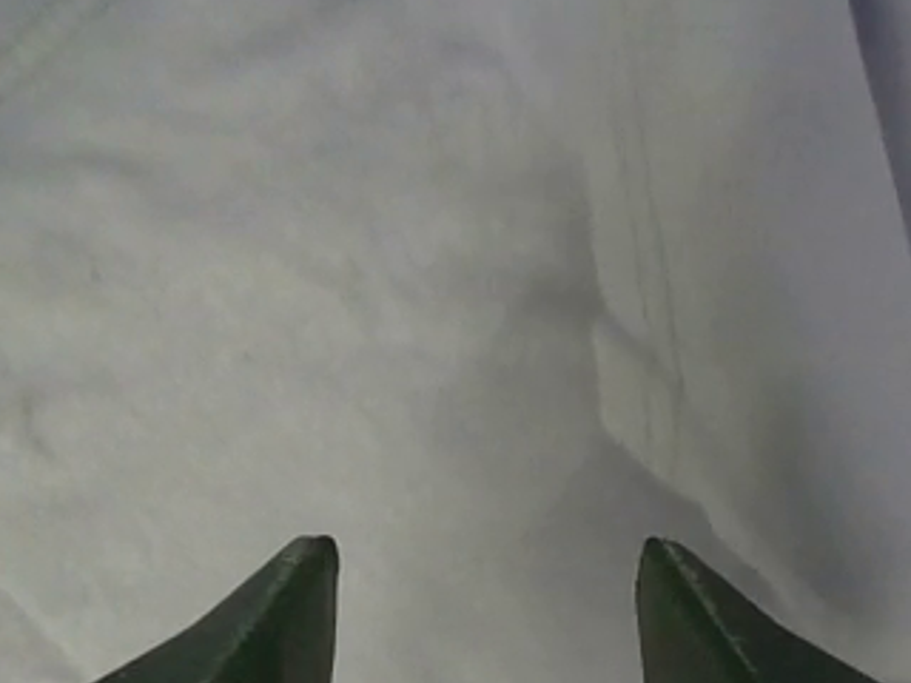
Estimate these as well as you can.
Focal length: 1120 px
> Am I, at my fingertips, closer than 0.05 metres to the cloth at (493, 155)?
No.
